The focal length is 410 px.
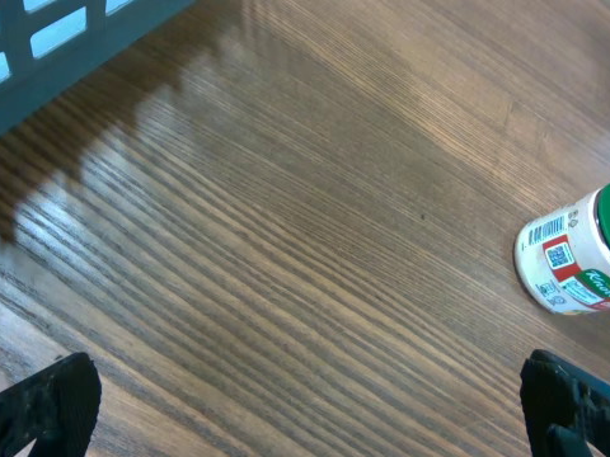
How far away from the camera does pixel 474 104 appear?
321 millimetres

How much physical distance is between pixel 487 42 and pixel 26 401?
41.1cm

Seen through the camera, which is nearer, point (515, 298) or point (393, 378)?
point (393, 378)

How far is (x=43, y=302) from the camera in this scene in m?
0.168

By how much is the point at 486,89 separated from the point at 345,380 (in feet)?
0.869

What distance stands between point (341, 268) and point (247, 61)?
140 mm

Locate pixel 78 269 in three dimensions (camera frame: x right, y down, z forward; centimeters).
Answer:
(-9.7, 1.8, 17.8)

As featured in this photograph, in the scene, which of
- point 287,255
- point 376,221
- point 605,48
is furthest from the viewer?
point 605,48

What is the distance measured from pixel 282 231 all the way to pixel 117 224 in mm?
80

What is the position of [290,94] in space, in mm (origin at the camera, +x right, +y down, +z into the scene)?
(-9, -83, 257)

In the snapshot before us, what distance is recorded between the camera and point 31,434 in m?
0.072

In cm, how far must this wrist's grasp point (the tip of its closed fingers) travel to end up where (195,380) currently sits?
9.9

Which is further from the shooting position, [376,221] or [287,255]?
[376,221]

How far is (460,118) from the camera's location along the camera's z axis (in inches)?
12.09

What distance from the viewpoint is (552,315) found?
0.863 ft

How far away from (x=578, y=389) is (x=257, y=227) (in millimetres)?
161

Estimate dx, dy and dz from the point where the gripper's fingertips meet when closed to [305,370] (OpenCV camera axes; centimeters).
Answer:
(0.0, 3.3, 10.0)

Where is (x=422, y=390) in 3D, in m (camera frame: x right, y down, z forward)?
(0.061, 0.084, 0.211)

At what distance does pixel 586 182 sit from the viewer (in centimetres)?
33.5

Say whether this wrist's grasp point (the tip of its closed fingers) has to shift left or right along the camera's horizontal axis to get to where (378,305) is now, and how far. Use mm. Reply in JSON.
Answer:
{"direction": "right", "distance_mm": 39}

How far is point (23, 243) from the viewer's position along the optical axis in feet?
0.571

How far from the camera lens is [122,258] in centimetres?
18.6

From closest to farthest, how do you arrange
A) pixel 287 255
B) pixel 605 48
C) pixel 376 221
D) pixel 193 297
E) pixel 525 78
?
pixel 193 297, pixel 287 255, pixel 376 221, pixel 525 78, pixel 605 48

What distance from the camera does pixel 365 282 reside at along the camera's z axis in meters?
0.224

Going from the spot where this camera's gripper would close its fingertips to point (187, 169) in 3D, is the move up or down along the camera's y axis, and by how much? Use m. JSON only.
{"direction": "up", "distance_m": 0.064}

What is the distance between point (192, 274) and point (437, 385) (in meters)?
0.139
